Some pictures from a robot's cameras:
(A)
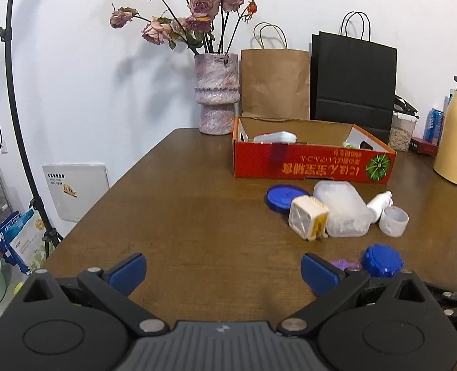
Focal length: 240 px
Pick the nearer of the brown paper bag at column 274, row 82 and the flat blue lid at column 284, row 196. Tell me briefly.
The flat blue lid is in front.
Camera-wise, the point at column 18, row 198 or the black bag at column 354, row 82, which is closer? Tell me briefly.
The black bag at column 354, row 82 is nearer.
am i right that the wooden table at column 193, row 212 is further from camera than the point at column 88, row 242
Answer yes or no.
Yes.
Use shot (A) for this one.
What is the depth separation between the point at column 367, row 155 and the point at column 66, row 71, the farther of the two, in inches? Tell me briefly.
Around 13.8 inches, I think.
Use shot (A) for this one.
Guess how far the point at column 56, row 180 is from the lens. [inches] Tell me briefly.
The depth is 39.6 inches.
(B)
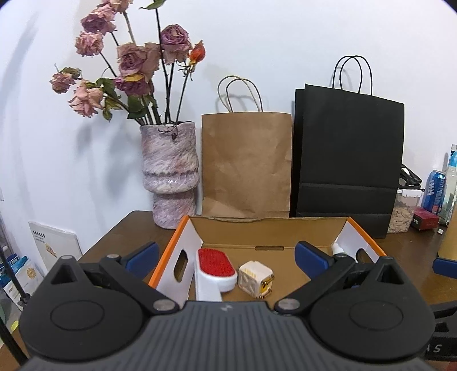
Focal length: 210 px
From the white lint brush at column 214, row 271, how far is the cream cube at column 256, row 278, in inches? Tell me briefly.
About 2.4 inches.
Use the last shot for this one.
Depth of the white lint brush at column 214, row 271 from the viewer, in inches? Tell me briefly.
Somewhere near 10.4 inches.
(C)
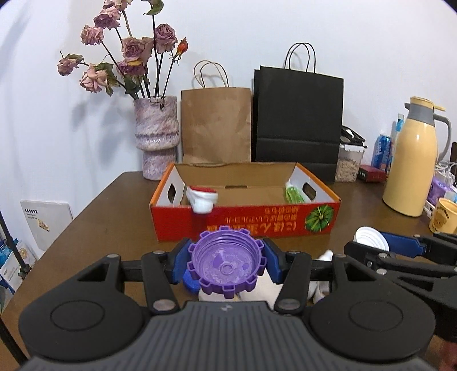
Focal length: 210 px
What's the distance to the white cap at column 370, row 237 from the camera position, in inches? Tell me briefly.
Estimated at 6.5 inches.
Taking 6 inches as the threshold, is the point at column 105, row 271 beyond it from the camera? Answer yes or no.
No.
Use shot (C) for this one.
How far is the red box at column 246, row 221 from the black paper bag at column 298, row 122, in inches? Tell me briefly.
Best guess: 14.1 inches.
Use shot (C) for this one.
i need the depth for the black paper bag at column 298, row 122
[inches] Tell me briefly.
Somewhere near 21.7 inches.
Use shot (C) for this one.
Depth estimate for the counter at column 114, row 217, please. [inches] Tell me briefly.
Roughly 16.5 inches from the viewpoint.
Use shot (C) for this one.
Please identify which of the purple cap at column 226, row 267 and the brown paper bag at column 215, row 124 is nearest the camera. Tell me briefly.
The closer one is the purple cap.
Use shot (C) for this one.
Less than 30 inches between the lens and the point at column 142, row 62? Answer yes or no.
Yes.
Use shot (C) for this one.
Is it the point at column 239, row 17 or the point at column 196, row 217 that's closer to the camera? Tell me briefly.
The point at column 196, row 217, it seems.
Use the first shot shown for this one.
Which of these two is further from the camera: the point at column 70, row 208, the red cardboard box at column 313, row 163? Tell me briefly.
The point at column 70, row 208 lies farther out.
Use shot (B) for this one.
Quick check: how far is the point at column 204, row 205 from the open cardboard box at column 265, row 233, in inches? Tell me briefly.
approx 7.1 inches
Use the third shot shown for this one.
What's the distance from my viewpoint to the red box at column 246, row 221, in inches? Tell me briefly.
Depth: 13.7 inches.
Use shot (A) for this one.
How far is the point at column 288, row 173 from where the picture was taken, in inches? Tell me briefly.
Maybe 17.5 inches.
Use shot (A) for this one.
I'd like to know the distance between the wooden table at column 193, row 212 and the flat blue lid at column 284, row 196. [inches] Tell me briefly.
My estimate is 5.5 inches.
